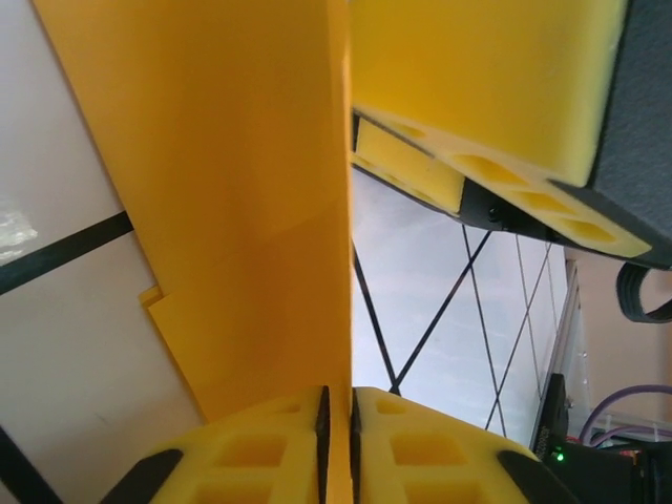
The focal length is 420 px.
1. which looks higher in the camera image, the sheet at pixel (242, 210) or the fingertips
the sheet at pixel (242, 210)
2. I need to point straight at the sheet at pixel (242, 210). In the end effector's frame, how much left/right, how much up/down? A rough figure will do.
left: 2 cm, then up: 4 cm
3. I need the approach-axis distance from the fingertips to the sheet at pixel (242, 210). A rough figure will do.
approximately 2 cm
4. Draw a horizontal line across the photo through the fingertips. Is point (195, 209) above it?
yes
